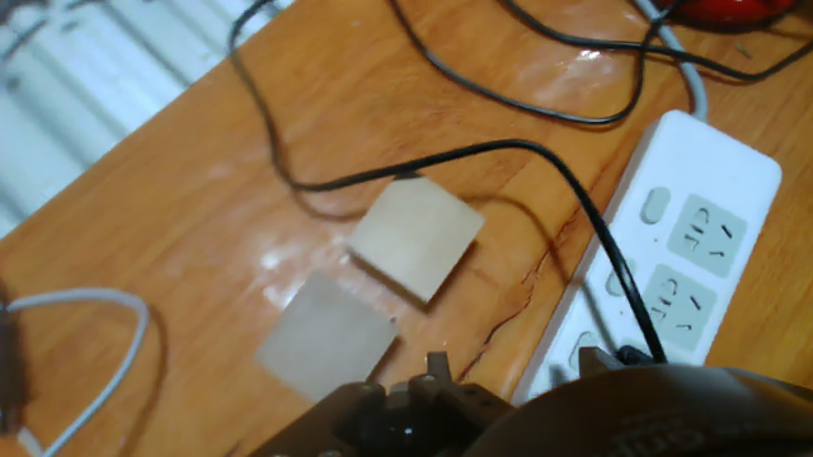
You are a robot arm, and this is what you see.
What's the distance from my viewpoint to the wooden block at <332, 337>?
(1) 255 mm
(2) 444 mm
(1) 255 mm
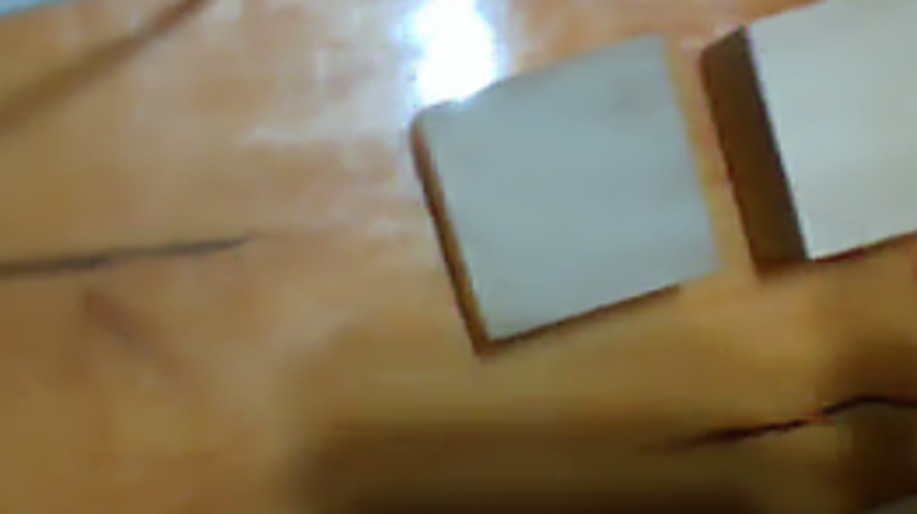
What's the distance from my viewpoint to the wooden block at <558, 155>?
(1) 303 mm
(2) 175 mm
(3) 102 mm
(1) 303 mm
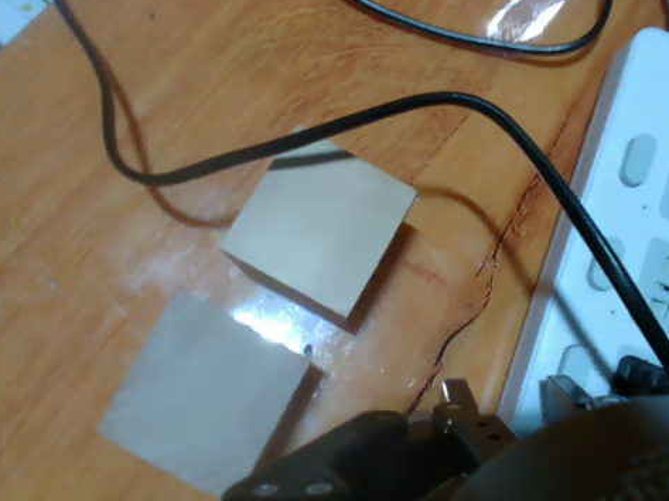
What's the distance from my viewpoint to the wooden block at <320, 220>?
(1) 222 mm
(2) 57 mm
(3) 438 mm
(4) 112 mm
(1) 222 mm
